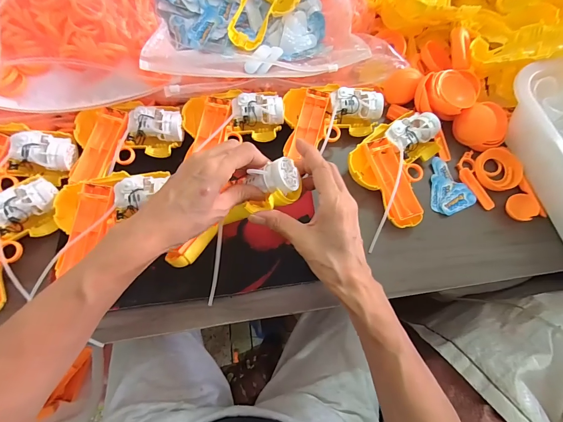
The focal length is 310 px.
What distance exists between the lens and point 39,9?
14.14 inches

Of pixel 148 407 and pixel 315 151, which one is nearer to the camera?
pixel 315 151

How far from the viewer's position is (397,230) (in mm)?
393

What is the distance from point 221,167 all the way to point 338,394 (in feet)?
1.149

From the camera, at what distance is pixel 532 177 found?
1.346 feet

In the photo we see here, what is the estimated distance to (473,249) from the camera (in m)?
0.386

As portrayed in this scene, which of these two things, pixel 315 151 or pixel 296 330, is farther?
pixel 296 330

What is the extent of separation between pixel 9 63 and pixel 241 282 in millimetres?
384

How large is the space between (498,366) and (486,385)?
0.089 ft

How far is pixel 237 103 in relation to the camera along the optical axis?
0.416 m

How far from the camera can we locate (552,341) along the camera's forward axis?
0.380 meters

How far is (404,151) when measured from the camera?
0.404 m

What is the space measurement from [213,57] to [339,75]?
17.9 cm

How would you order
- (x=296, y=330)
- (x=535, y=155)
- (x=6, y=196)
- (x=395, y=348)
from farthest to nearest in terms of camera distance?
(x=296, y=330) > (x=535, y=155) > (x=6, y=196) > (x=395, y=348)

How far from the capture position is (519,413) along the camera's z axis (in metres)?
0.347

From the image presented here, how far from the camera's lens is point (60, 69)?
393 mm

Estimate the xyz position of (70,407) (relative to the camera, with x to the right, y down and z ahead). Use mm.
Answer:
(-374, 348, 542)

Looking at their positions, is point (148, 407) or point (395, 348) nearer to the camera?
point (395, 348)

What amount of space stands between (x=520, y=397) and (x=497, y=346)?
5.6cm

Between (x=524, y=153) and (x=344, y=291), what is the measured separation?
33.7 cm

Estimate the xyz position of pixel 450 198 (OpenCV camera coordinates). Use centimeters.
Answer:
(22.6, -1.6, 40.8)

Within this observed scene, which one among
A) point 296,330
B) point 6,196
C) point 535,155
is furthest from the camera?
point 296,330

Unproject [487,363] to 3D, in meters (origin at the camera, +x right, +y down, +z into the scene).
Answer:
(0.255, 0.189, 0.380)
